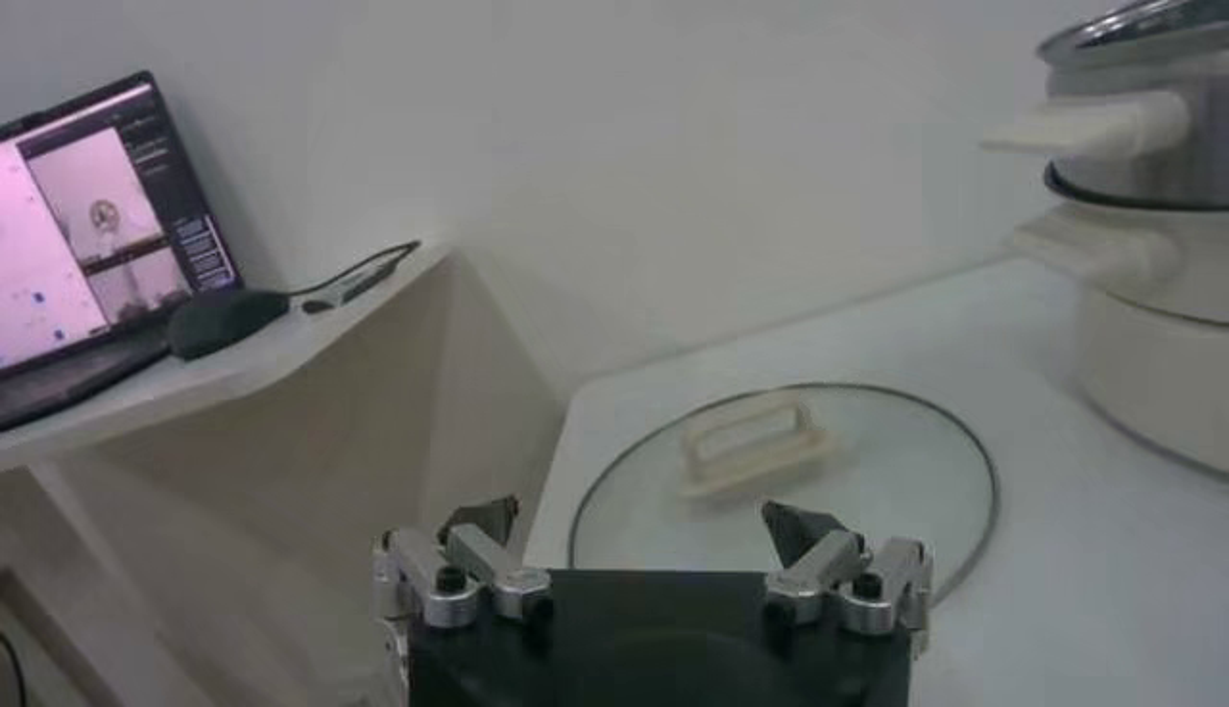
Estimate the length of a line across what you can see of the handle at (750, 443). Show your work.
Real span ≈ 5.1 cm
Edge pixels: (736, 401), (761, 476)
Span in pixels = √((761 - 736)² + (476 - 401)²) = 79 px
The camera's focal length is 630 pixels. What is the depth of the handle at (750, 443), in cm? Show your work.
Distance = focal length · real span / span in pixels = 630 · 5.1 / 79 = 40.7 cm
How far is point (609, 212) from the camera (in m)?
0.660
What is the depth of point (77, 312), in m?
0.692
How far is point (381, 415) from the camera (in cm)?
77.4
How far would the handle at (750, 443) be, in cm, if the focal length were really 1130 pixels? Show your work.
Distance = focal length · real span / span in pixels = 1130 · 5.1 / 79 = 72.9 cm
